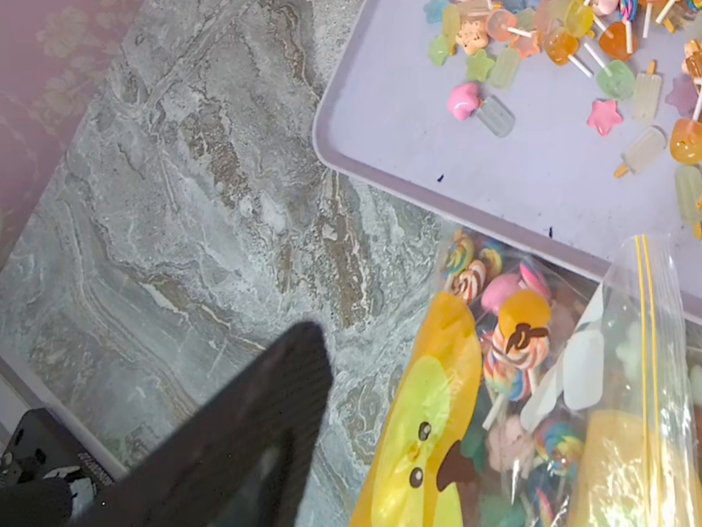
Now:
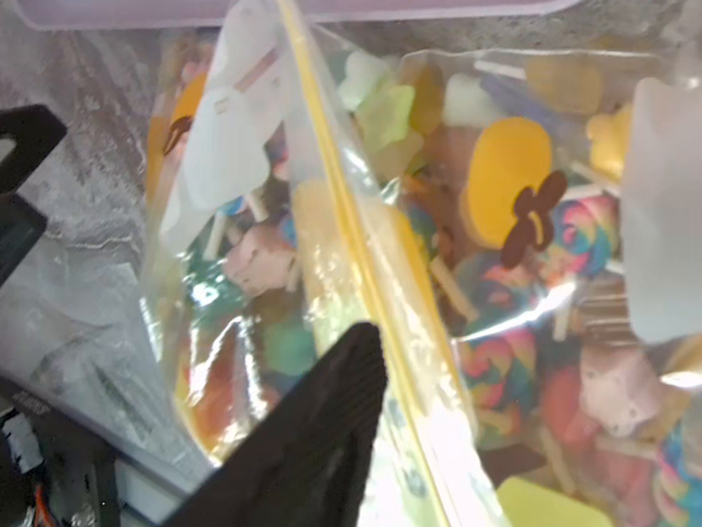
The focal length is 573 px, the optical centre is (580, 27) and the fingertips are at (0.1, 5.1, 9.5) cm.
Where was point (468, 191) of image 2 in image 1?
out of view
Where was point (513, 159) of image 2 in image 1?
out of view
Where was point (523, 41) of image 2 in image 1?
out of view
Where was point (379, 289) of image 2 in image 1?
[659, 513]
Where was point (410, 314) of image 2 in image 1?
out of view
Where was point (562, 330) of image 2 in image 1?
out of view
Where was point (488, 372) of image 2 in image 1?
out of view
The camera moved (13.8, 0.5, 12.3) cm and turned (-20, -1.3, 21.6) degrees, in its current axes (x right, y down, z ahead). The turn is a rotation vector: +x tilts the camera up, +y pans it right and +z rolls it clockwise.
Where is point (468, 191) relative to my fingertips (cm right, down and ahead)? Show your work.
In image 1: out of view, so can't triangulate
Depth by eye ~ 14.7 cm
Right of the camera ~ -2.9 cm
Down from the camera ~ 3.9 cm
Offset = (right, down, depth) - fingertips = (-2.9, 3.9, 14.7) - (0.1, 5.1, 9.5) = (-3.0, -1.2, 5.2) cm
Would the fingertips close on that exact spot? no
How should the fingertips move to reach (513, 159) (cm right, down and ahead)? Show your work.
In image 1: out of view, so can't triangulate
Depth by eye ~ 14.1 cm
Right of the camera ~ -1.7 cm
Down from the camera ~ 3.0 cm
Offset = (right, down, depth) - fingertips = (-1.7, 3.0, 14.1) - (0.1, 5.1, 9.5) = (-1.8, -2.1, 4.6) cm
Would the fingertips close on that exact spot? no
